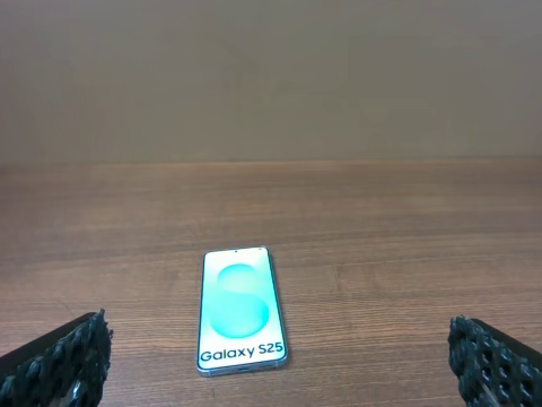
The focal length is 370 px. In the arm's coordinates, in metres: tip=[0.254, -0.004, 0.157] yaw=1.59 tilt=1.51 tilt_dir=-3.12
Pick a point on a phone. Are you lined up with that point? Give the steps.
Phone: pixel (243, 344)
Going straight down, the gripper lands: below the picture
Offset right in the picture ≈ -0.034 m
Offset up in the picture ≈ 0.130 m
Picture right, in the arm's axes = (cos(yaw), sin(yaw)) = (cos(1.59), sin(1.59)) = (-0.019, 1.000)
Picture up, in the arm's axes = (-sin(yaw), cos(yaw)) = (-1.000, -0.019)
Move = offset right * picture right + offset up * picture up = -0.034 * (-0.019, 1.000) + 0.130 * (-1.000, -0.019) = (-0.129, -0.036) m
New position = tip + move = (0.254, -0.004) + (-0.129, -0.036) = (0.125, -0.040) m
Length of the move = sqrt((-0.129)^2 + (-0.036)^2) = 0.134 m
Lined up (within 0.02 m)? 0.134 >= 0.02, so no
